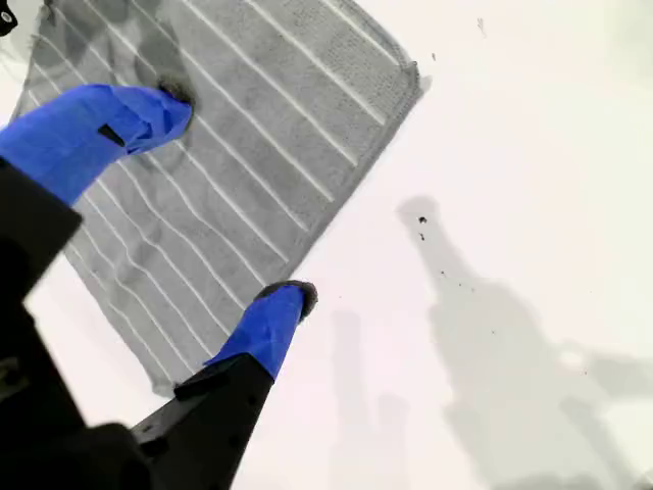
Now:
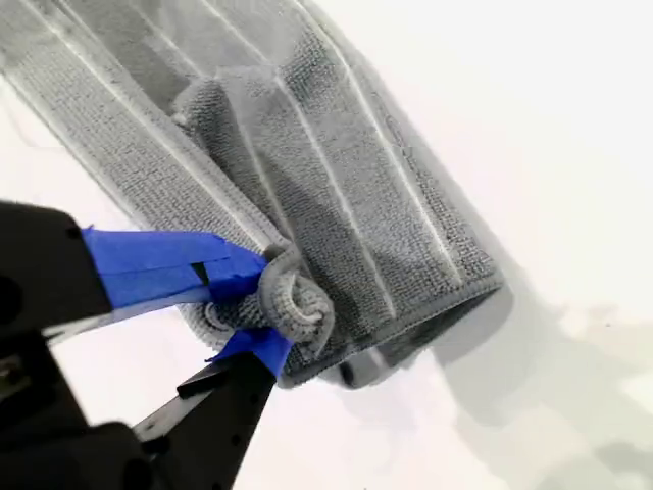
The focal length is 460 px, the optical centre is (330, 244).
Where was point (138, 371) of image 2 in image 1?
[85, 337]
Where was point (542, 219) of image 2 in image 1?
[342, 263]
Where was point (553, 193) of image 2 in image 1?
[348, 247]
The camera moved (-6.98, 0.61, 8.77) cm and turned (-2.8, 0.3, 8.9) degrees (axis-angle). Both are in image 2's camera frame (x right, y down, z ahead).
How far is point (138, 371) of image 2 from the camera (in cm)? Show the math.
Match in image 1: (85, 337)
Lens distortion: small
Corrected for the turn = (85, 337) rotated by (2.8, -0.3, -8.9) degrees = (100, 351)
Parallax in x = 100 − 138 = -38 px
Pixels from centre = 100 − 330 = -230 px
Depth = (focal length × move right − pixels from centre × move ahead) / parallax = (460 × (-6.98) − (-230) × 8.77) / (-38) = (-3210.8 − (-2017.1)) / (-38) = -1193.7 / (-38) = 31.4 cm
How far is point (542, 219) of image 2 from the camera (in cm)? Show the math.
Match in image 1: (342, 263)
Lens distortion: small
Corrected for the turn = (342, 263) rotated by (2.8, -0.3, -8.9) degrees = (341, 239)
Parallax in x = 341 − 542 = -201 px
Pixels from centre = 341 − 330 = 11 px
Depth = (focal length × move right − pixels from centre × move ahead) / parallax = (460 × (-6.98) − 11 × 8.77) / (-201) = (-3210.8 − 96.47) / (-201) = -3307.27 / (-201) = 16.5 cm
